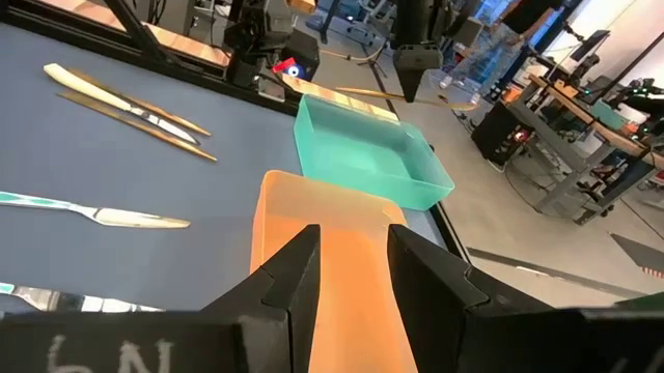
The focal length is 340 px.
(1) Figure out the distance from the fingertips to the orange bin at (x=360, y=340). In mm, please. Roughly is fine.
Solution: Roughly 281 millimeters
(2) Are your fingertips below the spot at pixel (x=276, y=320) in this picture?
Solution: No
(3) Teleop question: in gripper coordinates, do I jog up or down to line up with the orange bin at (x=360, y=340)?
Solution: Down
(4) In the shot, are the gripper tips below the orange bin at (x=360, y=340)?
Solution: No
